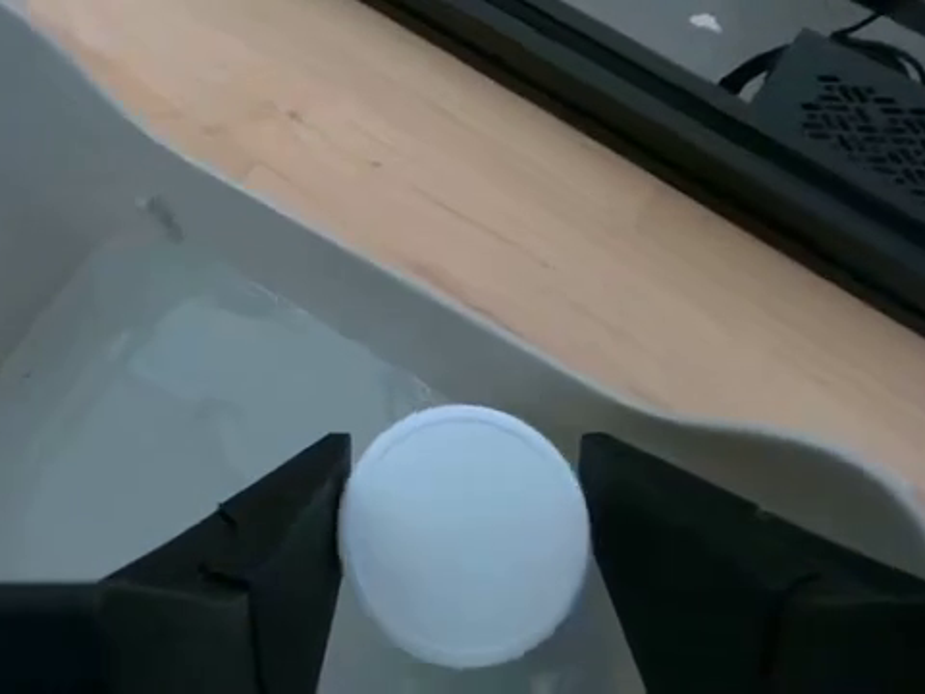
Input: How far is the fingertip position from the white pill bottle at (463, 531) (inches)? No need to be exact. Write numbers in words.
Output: One inch
